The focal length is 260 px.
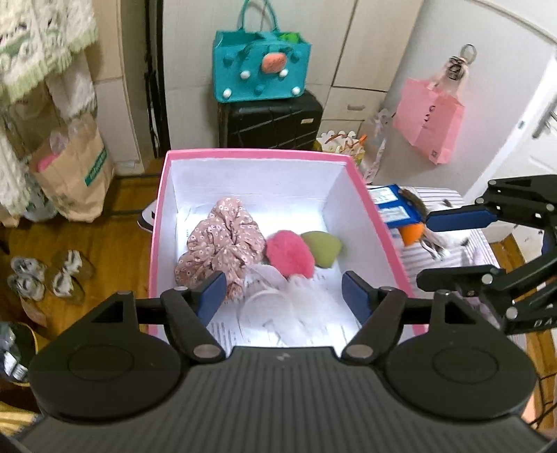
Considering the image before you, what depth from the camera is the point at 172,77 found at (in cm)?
75.5

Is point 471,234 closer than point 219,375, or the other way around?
point 219,375

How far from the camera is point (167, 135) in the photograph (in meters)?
1.048

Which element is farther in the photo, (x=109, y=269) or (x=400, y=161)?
(x=400, y=161)

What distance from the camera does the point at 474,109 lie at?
2.241ft

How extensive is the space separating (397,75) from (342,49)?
0.358 m

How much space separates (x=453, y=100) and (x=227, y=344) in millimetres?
999

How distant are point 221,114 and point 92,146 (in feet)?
1.649

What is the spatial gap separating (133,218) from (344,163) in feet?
3.347

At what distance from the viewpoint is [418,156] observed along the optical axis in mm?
1006

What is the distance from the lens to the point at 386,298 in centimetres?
9.2

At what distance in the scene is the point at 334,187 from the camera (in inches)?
12.20

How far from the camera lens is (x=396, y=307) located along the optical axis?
0.081 metres

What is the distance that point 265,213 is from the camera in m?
0.332

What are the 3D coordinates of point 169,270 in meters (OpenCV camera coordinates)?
(-0.102, 0.050, 0.219)

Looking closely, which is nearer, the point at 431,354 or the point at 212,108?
the point at 431,354

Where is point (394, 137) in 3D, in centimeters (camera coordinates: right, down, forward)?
(54.1, -37.0, 111.8)

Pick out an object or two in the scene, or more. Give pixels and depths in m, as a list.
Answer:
- pink box (243, 153): 0.254 m
